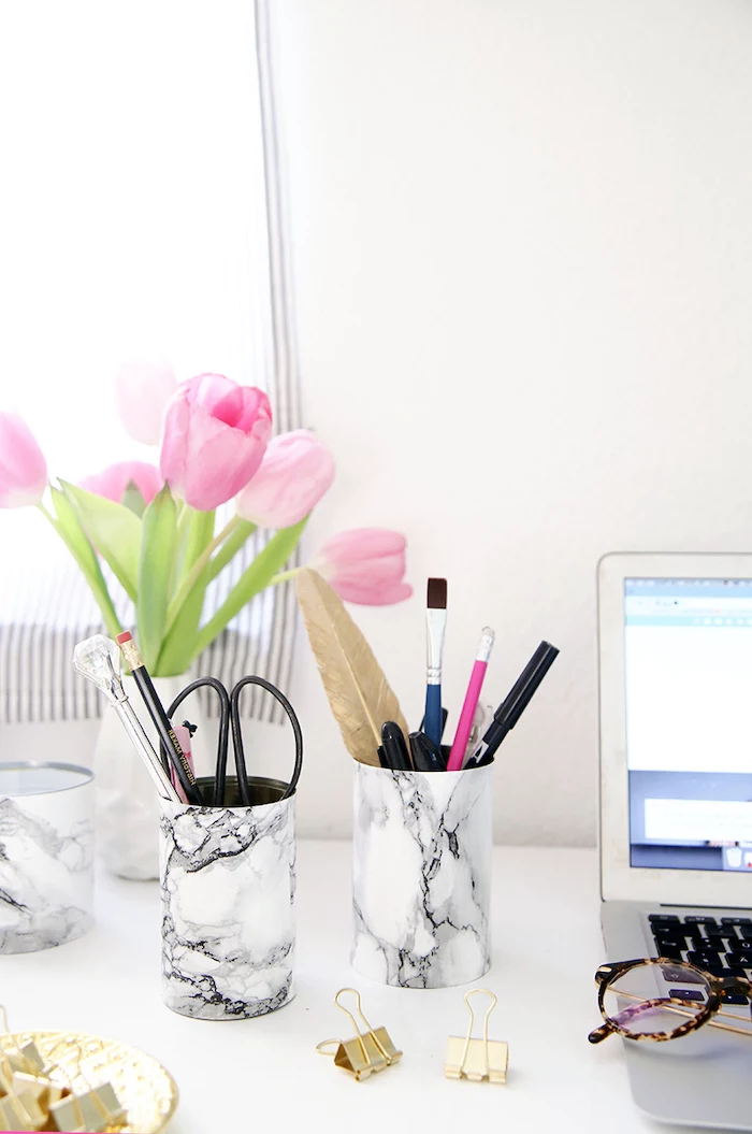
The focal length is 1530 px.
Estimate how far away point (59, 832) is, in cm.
81.0
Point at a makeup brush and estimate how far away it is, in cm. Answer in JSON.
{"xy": [435, 657], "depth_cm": 79.1}
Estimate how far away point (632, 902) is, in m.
0.845
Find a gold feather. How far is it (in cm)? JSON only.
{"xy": [348, 669], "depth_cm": 80.1}
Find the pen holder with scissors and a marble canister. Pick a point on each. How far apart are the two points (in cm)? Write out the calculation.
Pen holder with scissors: pixel (231, 885), depth ≈ 72.3 cm
Marble canister: pixel (421, 874), depth ≈ 76.1 cm
Difference across the image ≈ 9.1 cm
Depth difference = 76.1 − 72.3 = 3.8 cm
Total distance = √(difference across the image² + depth difference²) = √(9.1² + 3.8²) = 9.9 cm
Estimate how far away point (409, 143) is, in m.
0.983
